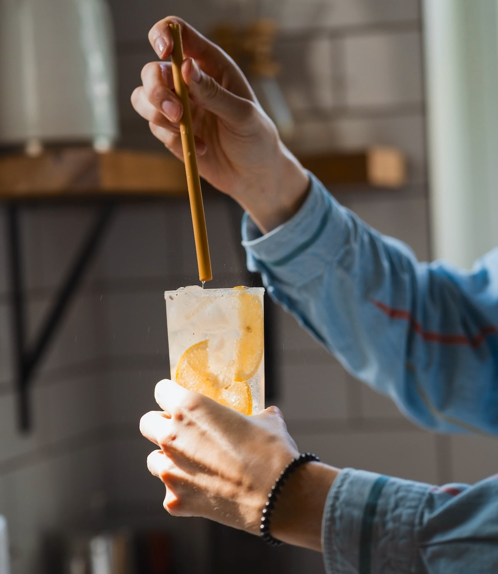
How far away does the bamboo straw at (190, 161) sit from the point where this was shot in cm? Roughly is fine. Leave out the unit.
78

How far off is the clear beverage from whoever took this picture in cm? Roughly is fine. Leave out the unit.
75

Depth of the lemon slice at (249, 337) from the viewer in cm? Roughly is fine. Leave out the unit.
76

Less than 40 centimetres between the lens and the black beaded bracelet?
No

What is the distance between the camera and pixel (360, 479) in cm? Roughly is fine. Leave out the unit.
81

